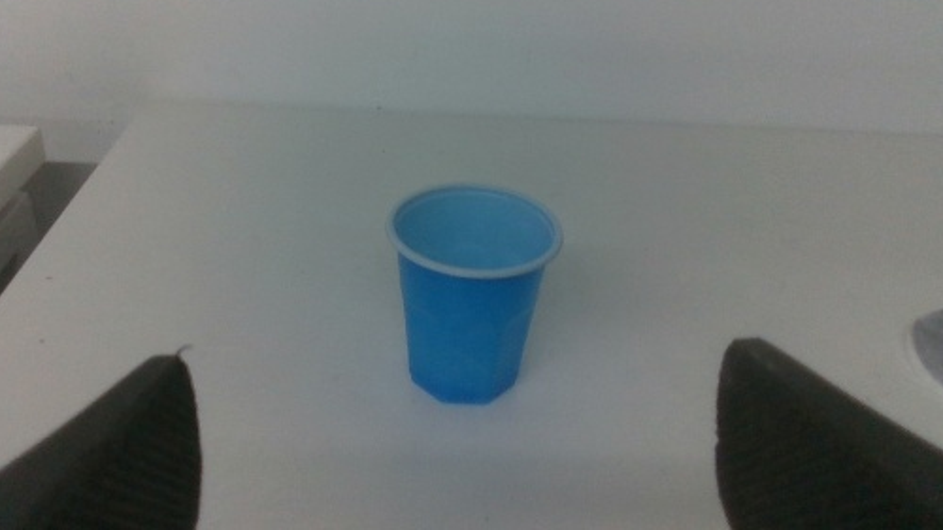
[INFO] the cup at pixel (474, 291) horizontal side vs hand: Right
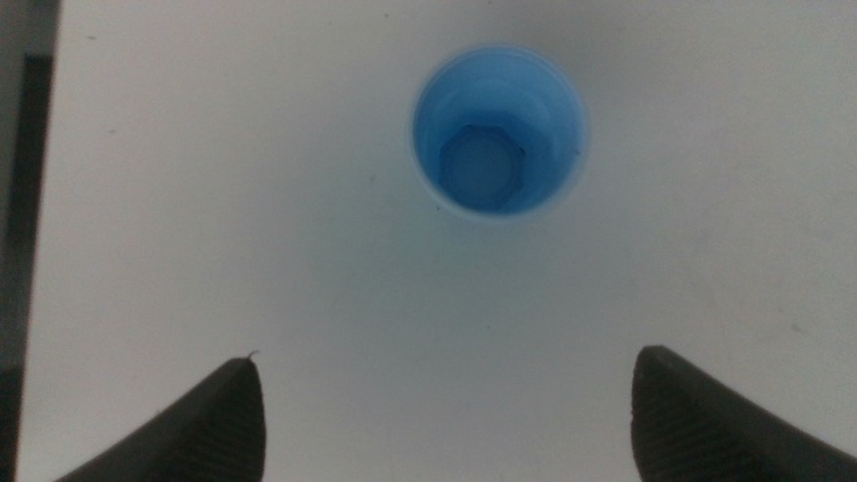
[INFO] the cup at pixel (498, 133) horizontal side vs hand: Right
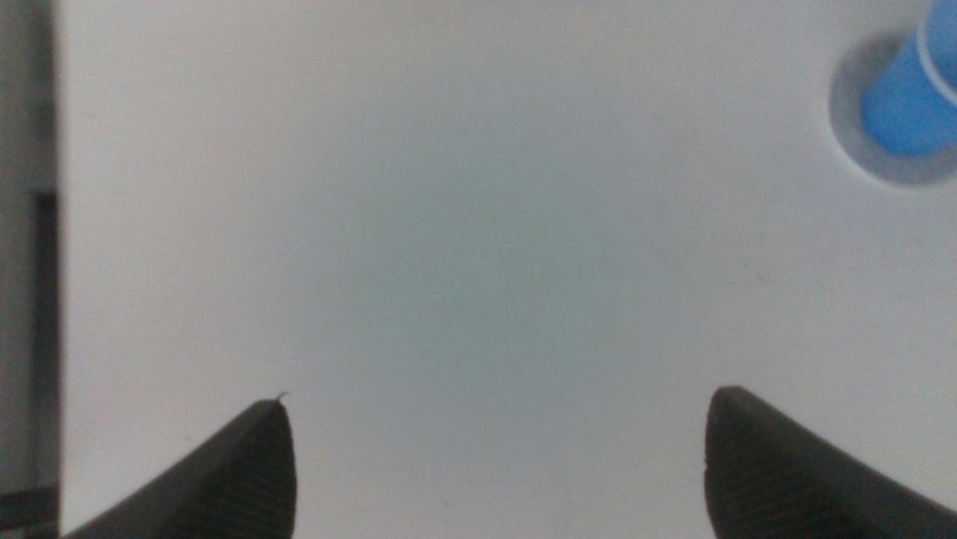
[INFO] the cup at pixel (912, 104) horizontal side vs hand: Right
